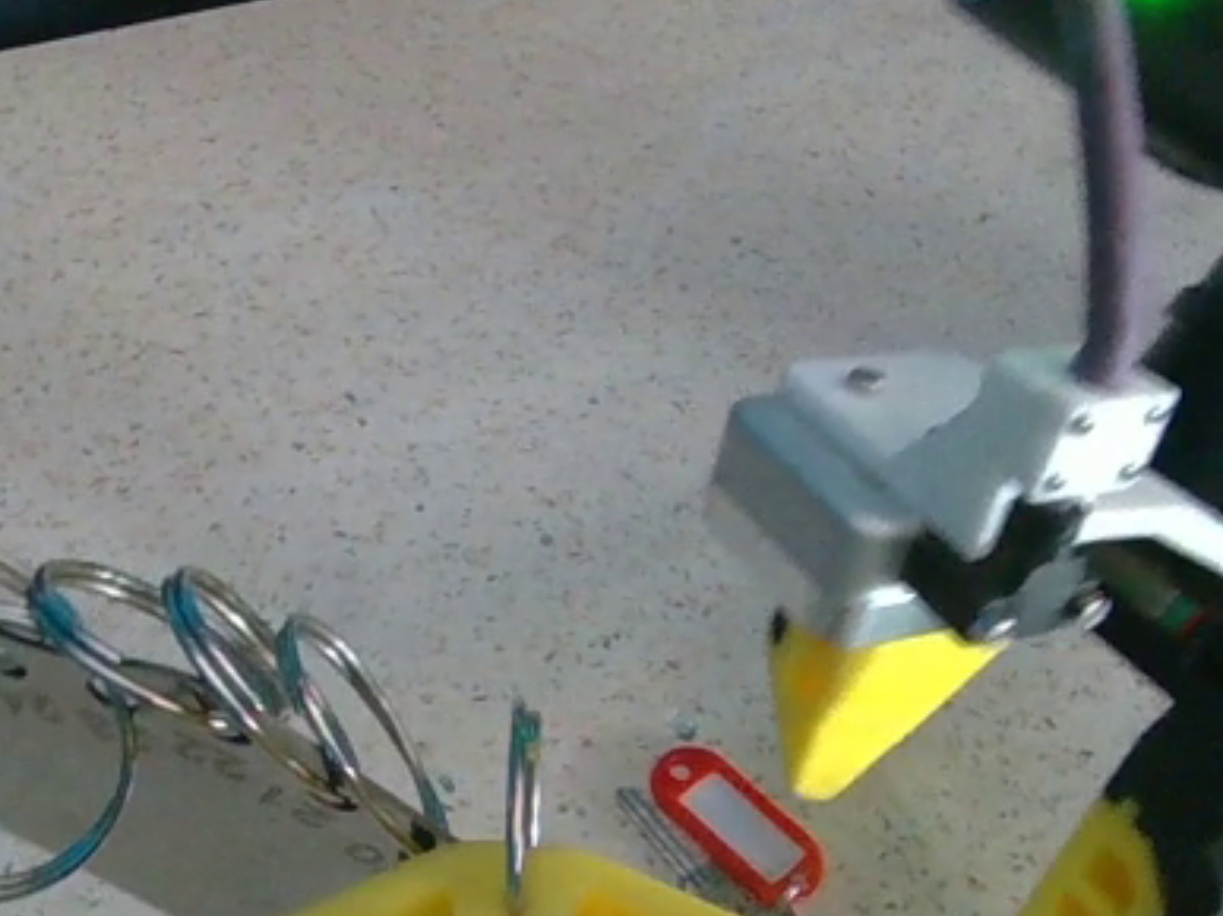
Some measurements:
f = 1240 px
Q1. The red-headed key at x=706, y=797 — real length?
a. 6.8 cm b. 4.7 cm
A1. b. 4.7 cm

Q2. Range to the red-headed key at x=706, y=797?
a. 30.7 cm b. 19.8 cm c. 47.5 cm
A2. a. 30.7 cm

